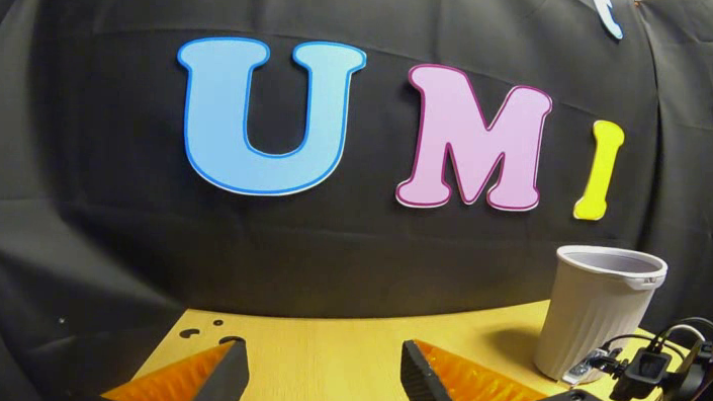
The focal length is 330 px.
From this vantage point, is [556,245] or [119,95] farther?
[556,245]

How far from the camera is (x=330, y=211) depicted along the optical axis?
53.8 centimetres

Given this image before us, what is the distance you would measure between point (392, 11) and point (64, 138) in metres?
0.639

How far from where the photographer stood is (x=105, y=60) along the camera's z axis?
14.89 inches

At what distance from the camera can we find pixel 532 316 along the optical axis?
68.3 centimetres

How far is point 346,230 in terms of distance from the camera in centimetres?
55.5

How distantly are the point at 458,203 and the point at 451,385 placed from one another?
517 millimetres

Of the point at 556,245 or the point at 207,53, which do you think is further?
the point at 556,245

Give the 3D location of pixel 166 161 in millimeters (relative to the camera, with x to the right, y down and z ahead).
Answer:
(-303, -72, 451)

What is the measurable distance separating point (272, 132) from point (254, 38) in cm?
17.8

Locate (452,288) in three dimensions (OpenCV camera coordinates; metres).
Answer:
(0.208, 0.210, 0.648)

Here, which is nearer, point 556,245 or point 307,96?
point 307,96

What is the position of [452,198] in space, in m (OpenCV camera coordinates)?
(0.178, -0.003, 0.579)

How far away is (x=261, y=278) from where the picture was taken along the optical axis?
1.817 feet

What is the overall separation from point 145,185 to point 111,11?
0.386 m

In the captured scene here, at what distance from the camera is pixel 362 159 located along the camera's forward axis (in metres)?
0.525

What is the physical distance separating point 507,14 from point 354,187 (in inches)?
20.51

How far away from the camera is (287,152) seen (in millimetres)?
492

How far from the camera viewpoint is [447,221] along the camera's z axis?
0.591 metres

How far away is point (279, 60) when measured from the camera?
0.454 meters

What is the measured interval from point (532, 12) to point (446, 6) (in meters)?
0.230
